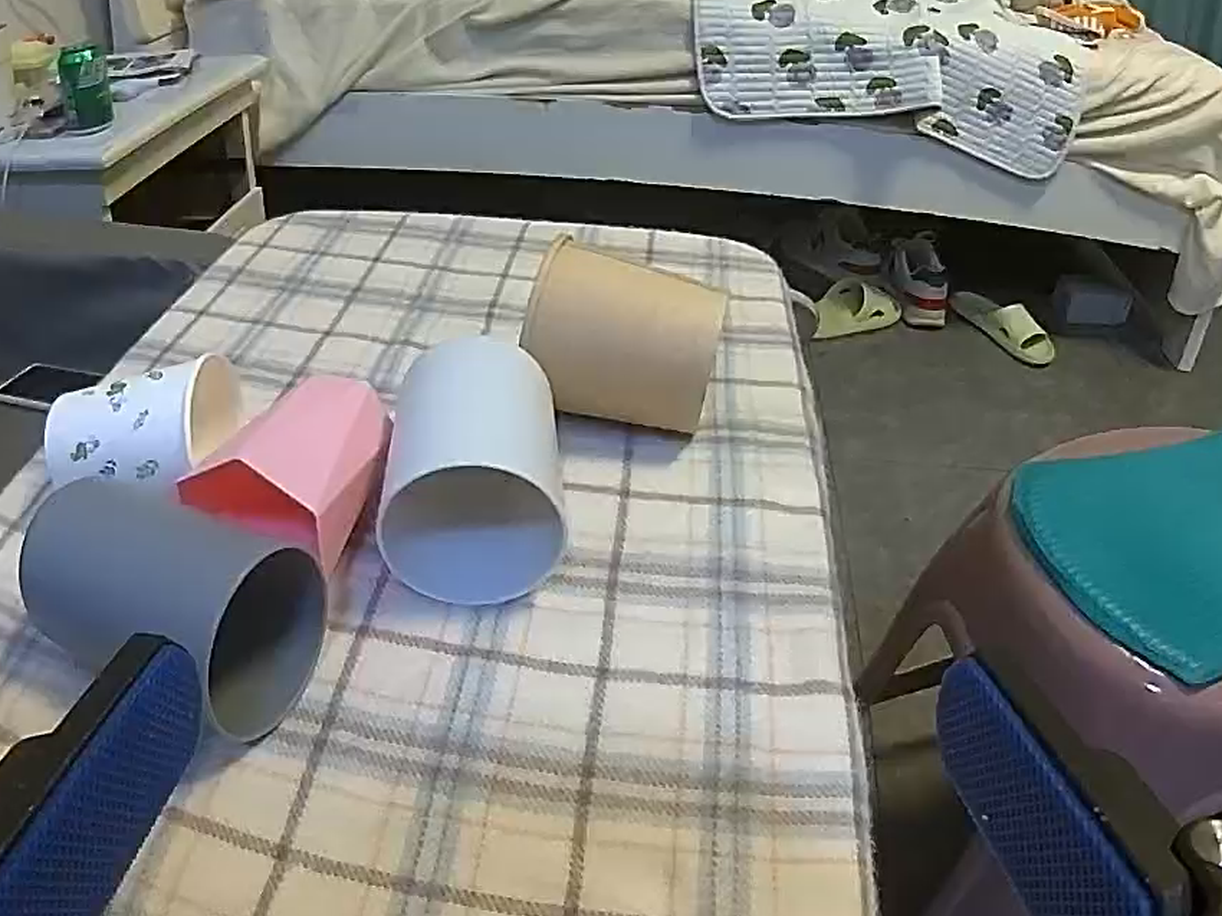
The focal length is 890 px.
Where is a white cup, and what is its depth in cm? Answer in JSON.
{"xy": [145, 426], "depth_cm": 33.7}
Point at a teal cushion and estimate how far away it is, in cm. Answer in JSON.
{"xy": [1216, 550], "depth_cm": 42.5}
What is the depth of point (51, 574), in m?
0.266
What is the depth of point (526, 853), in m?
0.250
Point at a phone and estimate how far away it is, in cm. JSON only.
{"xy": [35, 387], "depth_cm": 77.6}
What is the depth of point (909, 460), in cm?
124.7
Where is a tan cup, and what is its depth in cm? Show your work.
Pixel: (626, 341)
Edge pixels: (527, 314), (714, 360)
Apparent size = √((714 − 527)² + (360 − 314)²) = 193 px
Physical size ≈ 8.7 cm
Distance from the camera = focal length × physical size ÷ apparent size = 890 × 8.7 ÷ 193 = 40.1 cm
